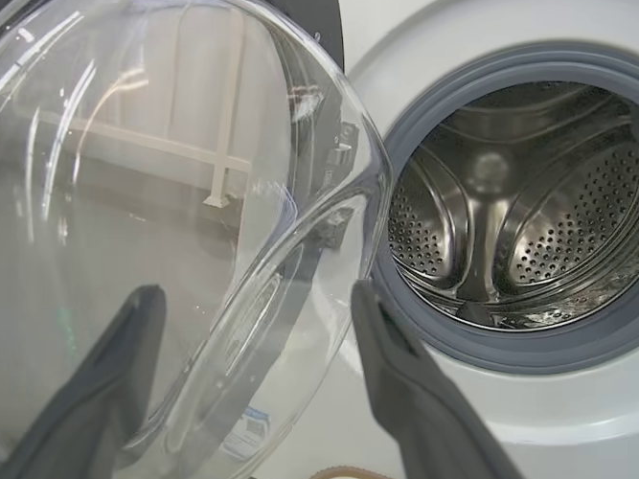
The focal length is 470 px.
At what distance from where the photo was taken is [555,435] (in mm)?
540

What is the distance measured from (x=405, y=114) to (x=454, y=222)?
0.36 metres

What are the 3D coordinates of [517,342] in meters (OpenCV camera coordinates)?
(0.210, 0.110, 0.533)

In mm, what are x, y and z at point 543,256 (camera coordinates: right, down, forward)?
(341, 26, 761)

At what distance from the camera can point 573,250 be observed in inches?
28.99

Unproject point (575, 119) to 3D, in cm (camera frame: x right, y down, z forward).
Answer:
(35.6, -16.8, 68.7)

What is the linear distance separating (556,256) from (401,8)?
0.49m

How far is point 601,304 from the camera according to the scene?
50.6cm

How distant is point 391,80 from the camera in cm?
45.2

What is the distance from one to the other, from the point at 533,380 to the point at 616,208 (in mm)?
334

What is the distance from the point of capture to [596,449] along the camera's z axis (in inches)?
20.69

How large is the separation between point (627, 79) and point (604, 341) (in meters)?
0.25

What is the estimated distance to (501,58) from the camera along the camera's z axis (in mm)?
428

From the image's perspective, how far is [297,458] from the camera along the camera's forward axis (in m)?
0.62

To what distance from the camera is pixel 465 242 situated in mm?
791

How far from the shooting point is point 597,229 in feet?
2.36
